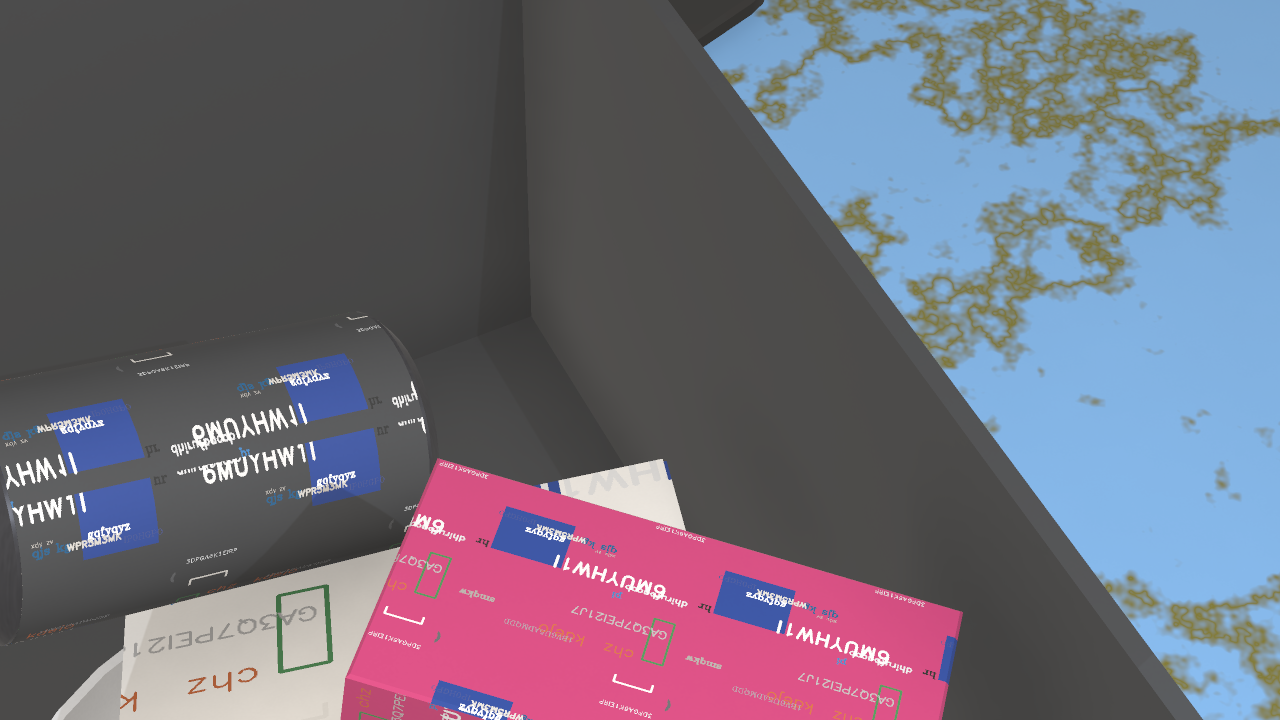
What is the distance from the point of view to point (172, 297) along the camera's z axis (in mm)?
790

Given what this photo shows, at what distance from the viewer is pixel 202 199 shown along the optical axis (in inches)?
30.11

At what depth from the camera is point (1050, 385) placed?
87.1 centimetres

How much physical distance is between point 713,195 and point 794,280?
4.5cm

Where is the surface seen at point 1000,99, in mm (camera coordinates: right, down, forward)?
(138, -100, 959)

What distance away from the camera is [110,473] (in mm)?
620

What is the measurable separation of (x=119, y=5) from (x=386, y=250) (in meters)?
0.154

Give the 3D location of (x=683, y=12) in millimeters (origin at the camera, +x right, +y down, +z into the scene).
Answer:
(17, -135, 973)

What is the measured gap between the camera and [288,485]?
0.644m

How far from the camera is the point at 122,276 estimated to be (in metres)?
0.773

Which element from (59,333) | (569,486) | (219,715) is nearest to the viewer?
(219,715)

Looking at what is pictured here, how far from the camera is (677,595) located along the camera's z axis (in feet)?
1.898

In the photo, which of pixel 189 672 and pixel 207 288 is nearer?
pixel 189 672

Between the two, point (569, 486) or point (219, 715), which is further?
point (569, 486)

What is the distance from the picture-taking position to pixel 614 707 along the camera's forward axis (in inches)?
21.81

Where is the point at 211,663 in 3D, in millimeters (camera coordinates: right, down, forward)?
(-114, 81, 667)

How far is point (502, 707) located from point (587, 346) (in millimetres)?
295

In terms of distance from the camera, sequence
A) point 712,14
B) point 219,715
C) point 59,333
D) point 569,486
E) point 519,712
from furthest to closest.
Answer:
point 712,14
point 59,333
point 569,486
point 219,715
point 519,712

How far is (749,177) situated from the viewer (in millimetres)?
646

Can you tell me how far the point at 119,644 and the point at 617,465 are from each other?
0.173 m

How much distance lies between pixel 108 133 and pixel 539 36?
0.133 m

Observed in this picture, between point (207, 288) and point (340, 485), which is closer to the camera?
point (340, 485)

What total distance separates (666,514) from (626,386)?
0.122 metres
